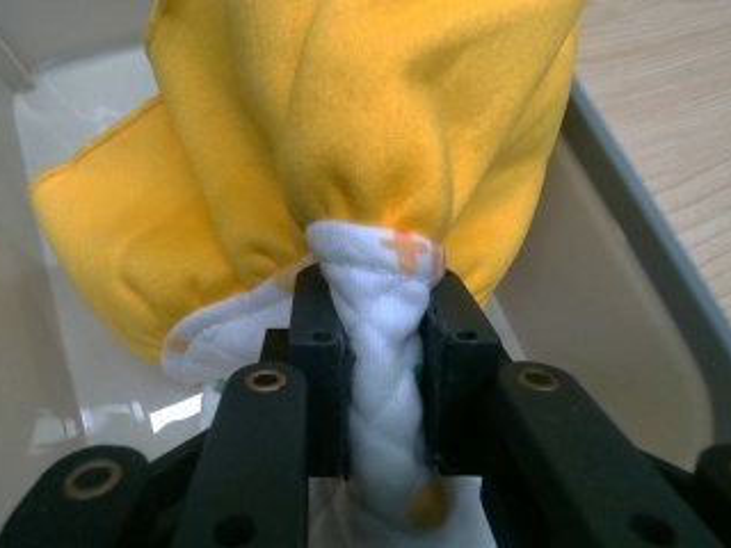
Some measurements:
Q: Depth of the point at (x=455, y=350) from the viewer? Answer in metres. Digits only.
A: 0.077
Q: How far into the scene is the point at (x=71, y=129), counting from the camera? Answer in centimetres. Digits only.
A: 21.3
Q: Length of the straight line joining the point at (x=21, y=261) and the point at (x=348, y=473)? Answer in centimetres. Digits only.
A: 15.8
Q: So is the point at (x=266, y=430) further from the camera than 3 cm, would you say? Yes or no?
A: Yes.
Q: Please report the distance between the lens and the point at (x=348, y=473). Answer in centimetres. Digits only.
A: 8.4
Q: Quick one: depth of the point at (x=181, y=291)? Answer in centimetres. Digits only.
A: 11.1
